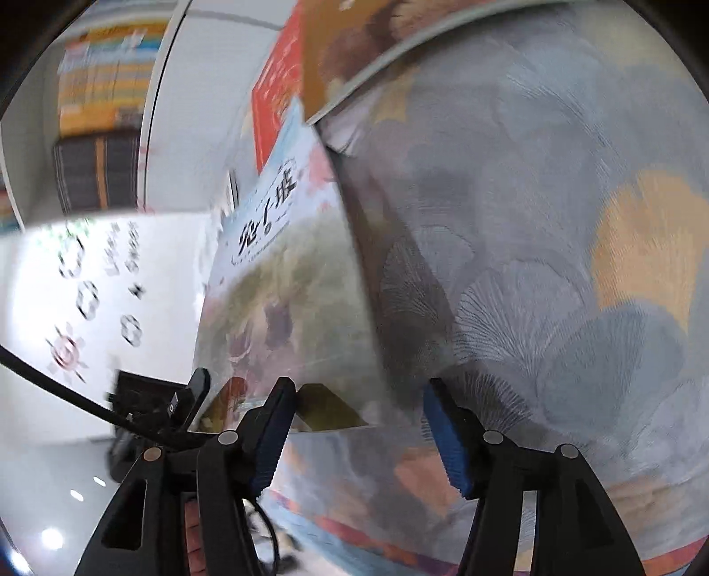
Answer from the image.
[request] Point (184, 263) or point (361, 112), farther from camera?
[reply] point (184, 263)
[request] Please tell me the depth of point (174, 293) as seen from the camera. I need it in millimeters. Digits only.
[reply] 1461
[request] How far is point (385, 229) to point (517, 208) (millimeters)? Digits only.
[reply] 68
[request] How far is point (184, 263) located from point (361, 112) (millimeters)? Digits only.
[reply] 1840
